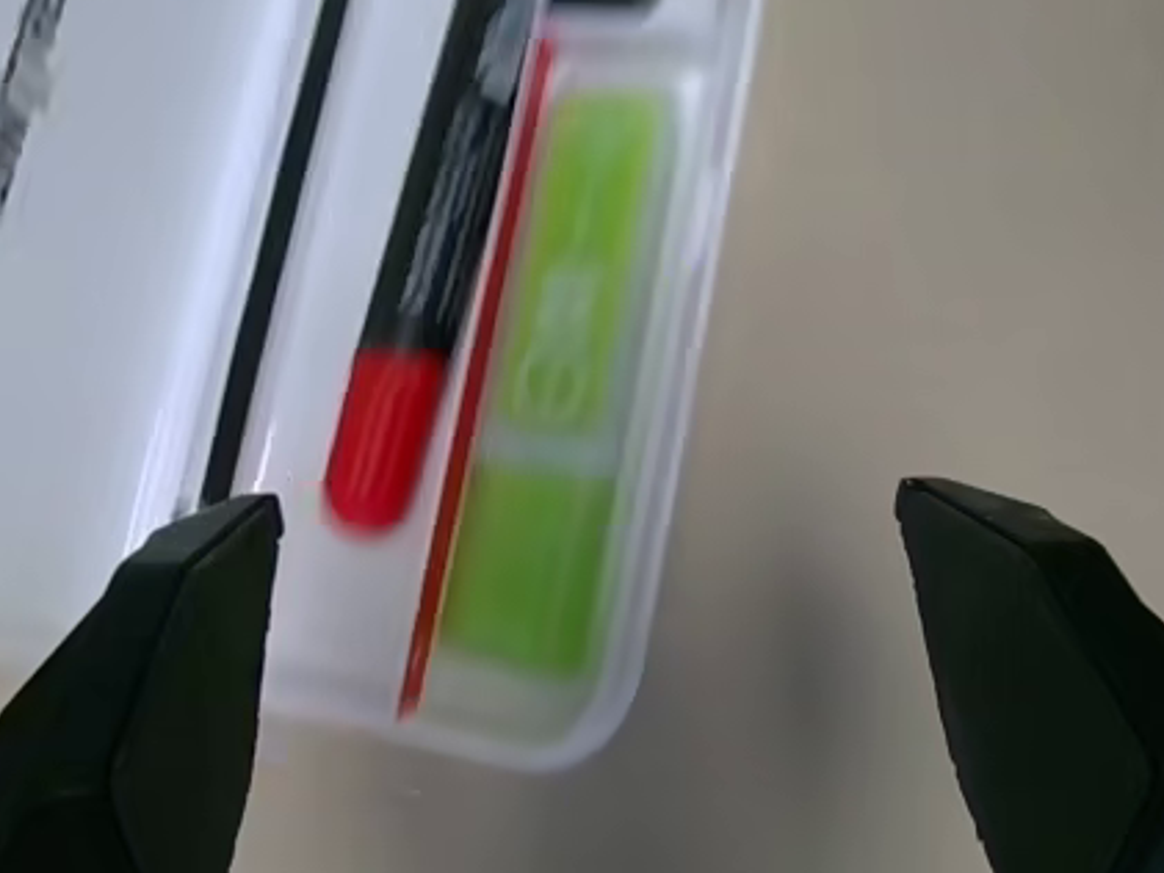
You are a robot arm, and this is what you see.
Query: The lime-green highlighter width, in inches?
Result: Around 1.0in.
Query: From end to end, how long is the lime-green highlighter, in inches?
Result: Around 4.4in.
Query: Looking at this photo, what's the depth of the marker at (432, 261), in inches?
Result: Around 8.0in.
